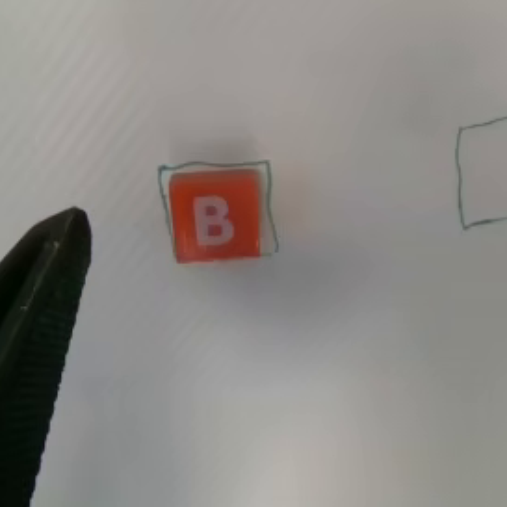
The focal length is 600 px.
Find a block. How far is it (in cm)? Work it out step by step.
Position in the image: (212, 195)
Edge pixels: (172, 218), (261, 213)
Apparent span = √((261 − 172)² + (218 − 213)²) = 89 px
Real span ≈ 3.1 cm
Distance = focal length × real span ÷ apparent span = 600 × 3.1 ÷ 89 = 20.9 cm
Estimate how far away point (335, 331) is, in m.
0.24
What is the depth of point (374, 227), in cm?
22.9
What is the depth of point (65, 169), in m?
0.21
